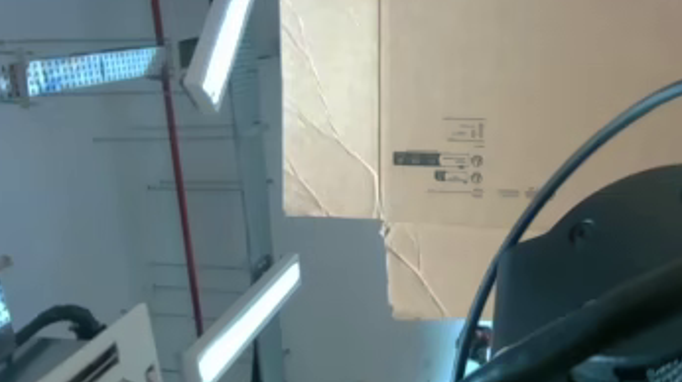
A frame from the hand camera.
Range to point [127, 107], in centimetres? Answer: 361.4 centimetres
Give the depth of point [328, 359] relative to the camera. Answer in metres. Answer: 4.040 metres
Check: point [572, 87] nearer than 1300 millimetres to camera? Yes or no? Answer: yes
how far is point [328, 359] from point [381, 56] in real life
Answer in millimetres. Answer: 3390 millimetres
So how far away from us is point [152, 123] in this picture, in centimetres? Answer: 364.7 centimetres
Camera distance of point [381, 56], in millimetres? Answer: 894 millimetres
